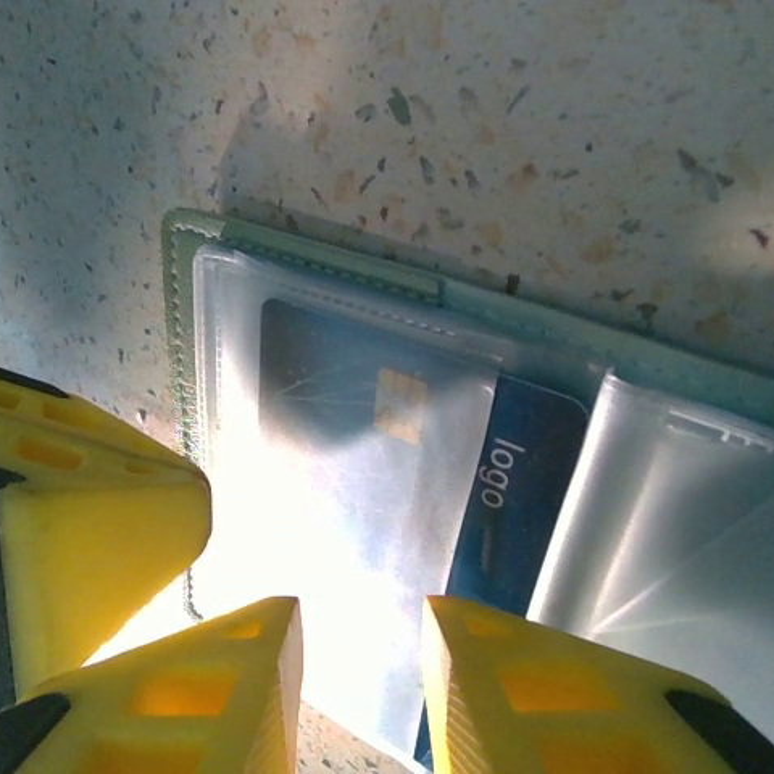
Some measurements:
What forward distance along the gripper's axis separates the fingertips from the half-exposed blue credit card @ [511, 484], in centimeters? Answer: 0.6 centimeters.
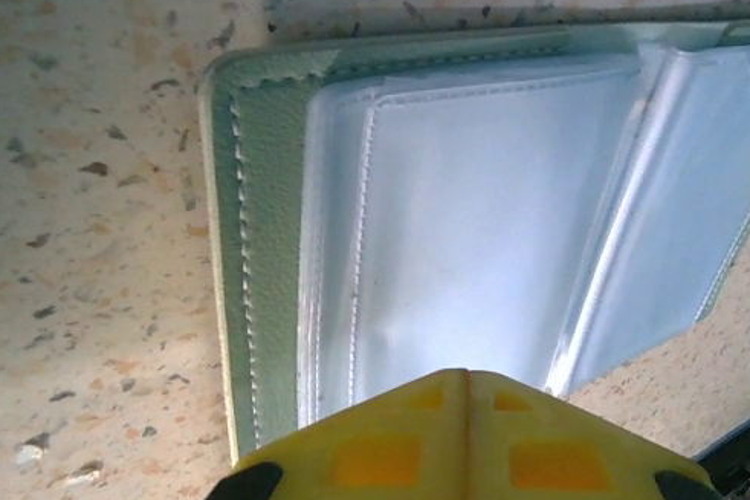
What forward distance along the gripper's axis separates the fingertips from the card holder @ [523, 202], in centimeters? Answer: 2.8 centimeters.
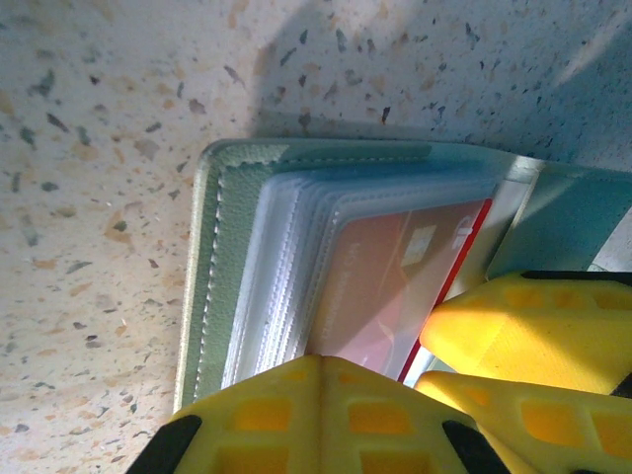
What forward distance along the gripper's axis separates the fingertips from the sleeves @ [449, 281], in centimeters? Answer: 3.1 centimeters.
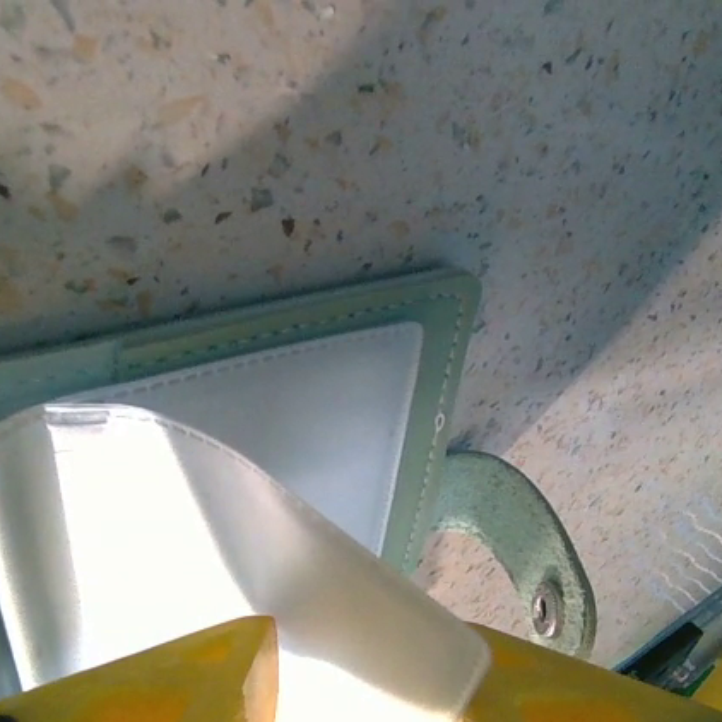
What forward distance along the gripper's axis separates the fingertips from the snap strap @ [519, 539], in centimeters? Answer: 3.7 centimeters.
